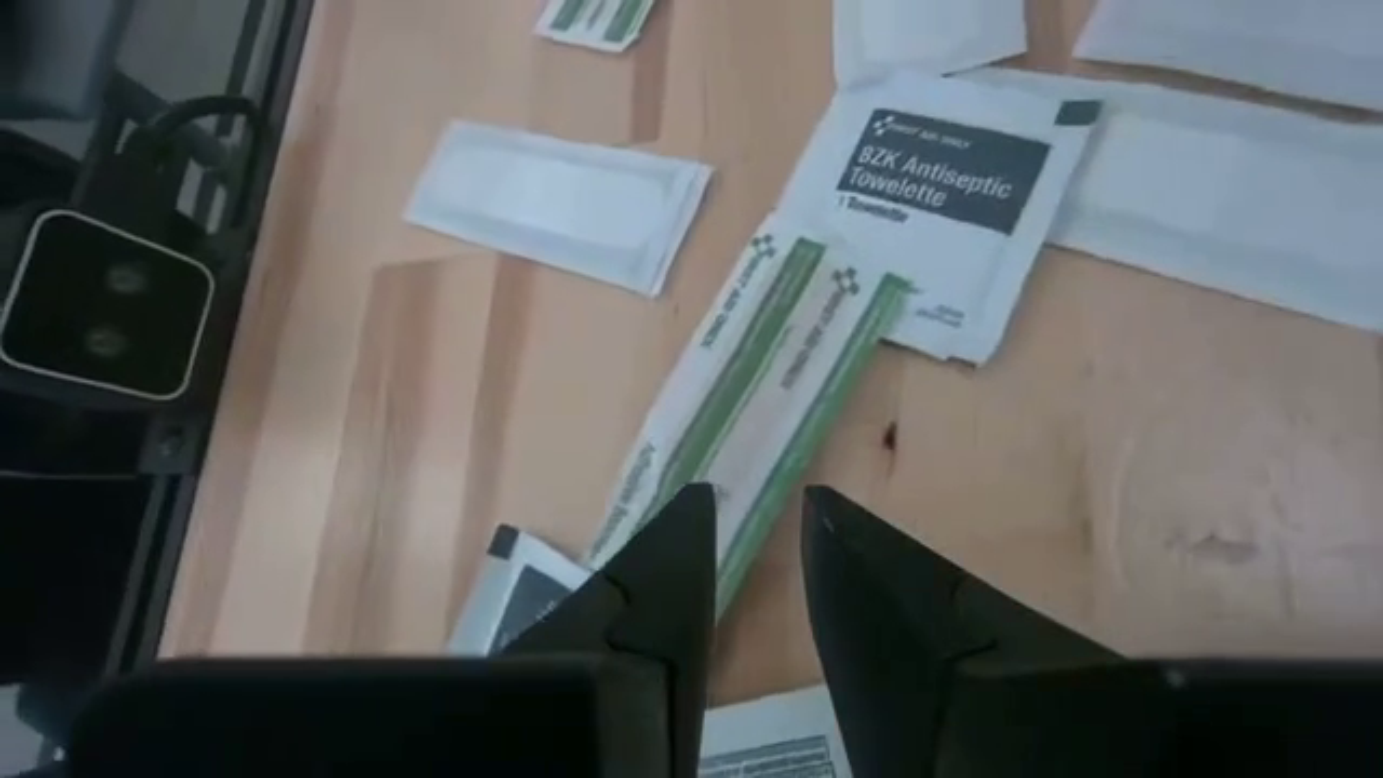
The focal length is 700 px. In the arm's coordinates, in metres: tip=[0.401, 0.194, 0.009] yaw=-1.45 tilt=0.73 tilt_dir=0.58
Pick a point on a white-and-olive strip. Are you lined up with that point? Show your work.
White-and-olive strip: at (761, 355)
Spot straight below the gripper: (806, 521)
Error right in the image: about -0.008 m
Error up in the image: about 0.033 m
Image right, in the arm's axes = (cos(yaw), sin(yaw)) = (cos(-1.45), sin(-1.45)) = (0.121, -0.993)
Image up, in the arm's axes = (-sin(yaw), cos(yaw)) = (0.993, 0.121)
Move = error right * image right + error up * image up = -0.008 * (0.121, -0.993) + 0.033 * (0.993, 0.121) = (0.032, 0.012) m
Goal = tip + move = (0.401, 0.194) + (0.032, 0.012) = (0.433, 0.206) m
Distance to move = sqrt(0.032^2 + 0.012^2) = 0.034 m
Lined up (within 0.02 m)? 0.034 >= 0.02, so no
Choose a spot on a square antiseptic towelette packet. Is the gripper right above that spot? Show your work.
Square antiseptic towelette packet: at (941, 184)
Spot straight below the gripper: (806, 521)
Error right in the image: about 0.030 m
Error up in the image: about 0.064 m
Image right, in the arm's axes = (cos(yaw), sin(yaw)) = (cos(-1.45), sin(-1.45)) = (0.121, -0.993)
Image up, in the arm's axes = (-sin(yaw), cos(yaw)) = (0.993, 0.121)
Move = error right * image right + error up * image up = 0.030 * (0.121, -0.993) + 0.064 * (0.993, 0.121) = (0.067, -0.022) m
Goal = tip + move = (0.401, 0.194) + (0.067, -0.022) = (0.468, 0.172) m
Distance to move = sqrt(0.067^2 + (-0.022)^2) = 0.071 m
Lined up (within 0.02 m)? 0.071 >= 0.02, so no
